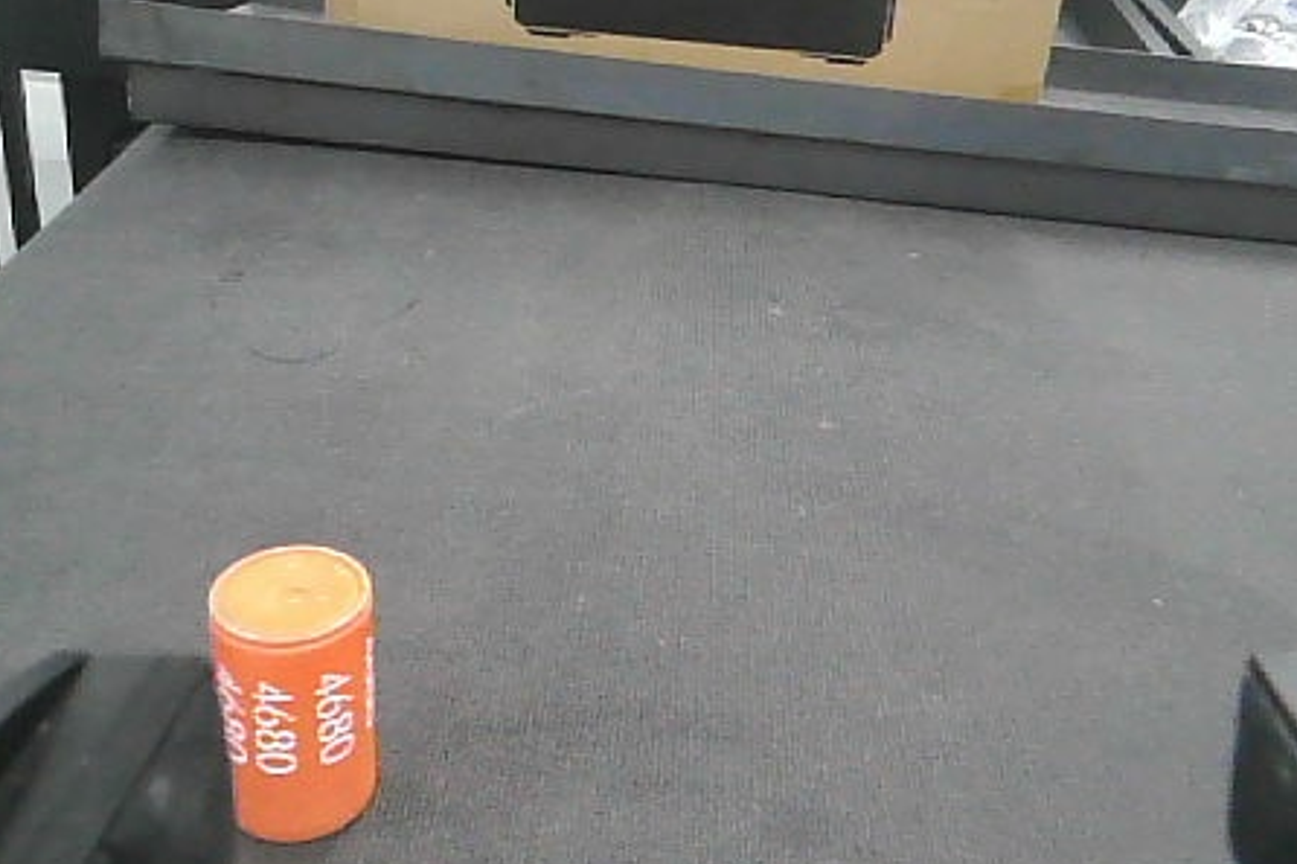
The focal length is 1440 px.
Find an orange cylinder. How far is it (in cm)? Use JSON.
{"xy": [292, 609], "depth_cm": 42.2}
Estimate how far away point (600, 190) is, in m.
0.920
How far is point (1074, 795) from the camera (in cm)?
49.9
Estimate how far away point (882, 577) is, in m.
0.596
